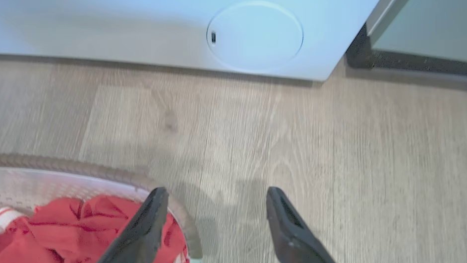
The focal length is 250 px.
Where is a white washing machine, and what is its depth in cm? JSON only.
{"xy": [95, 21], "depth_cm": 28.1}
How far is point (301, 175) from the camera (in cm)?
34.1
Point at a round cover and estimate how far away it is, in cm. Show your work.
Location: (255, 35)
Opposite edges: (207, 32), (302, 37)
Span in the image = sqrt((302 - 207)^2 + (37 - 32)^2) = 95 px
True span ≈ 10.5 cm
Depth = focal length * true span / span in the image = 250 * 10.5 / 95 = 27.6 cm
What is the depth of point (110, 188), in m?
0.224
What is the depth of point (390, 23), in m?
0.251
